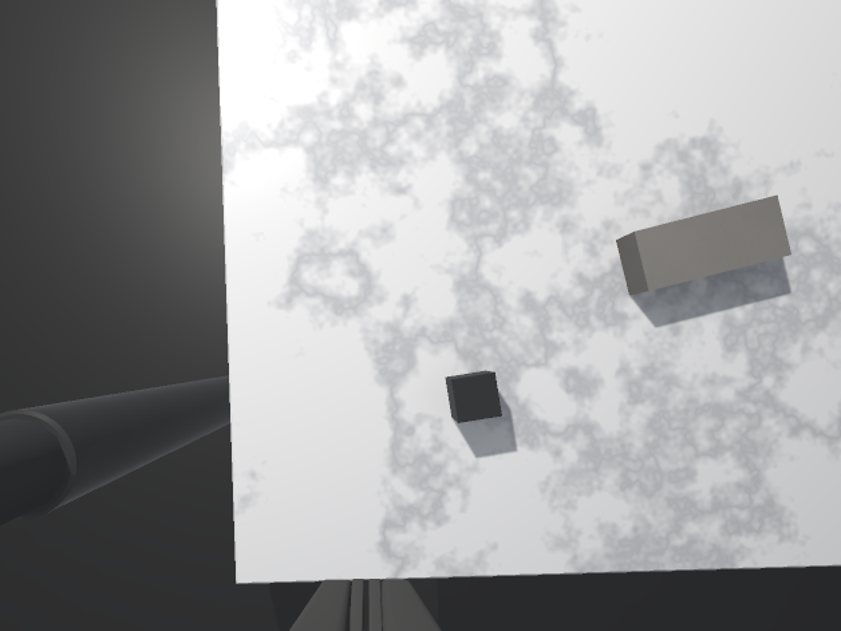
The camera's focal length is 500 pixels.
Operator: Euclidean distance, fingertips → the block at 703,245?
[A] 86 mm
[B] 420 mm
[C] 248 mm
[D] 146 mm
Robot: B
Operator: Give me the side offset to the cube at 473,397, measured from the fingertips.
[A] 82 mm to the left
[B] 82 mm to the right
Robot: B
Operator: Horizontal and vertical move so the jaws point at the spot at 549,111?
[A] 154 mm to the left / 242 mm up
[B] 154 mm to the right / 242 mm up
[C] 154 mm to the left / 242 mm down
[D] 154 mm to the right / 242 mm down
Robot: B
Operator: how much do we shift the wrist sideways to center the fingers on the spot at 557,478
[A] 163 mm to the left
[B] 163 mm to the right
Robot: B
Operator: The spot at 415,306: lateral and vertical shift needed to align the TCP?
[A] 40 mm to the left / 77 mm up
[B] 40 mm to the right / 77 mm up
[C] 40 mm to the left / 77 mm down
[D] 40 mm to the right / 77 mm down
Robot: B
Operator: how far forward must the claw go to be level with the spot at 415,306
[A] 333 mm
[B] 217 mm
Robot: A
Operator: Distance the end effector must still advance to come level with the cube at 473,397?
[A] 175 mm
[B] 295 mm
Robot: B
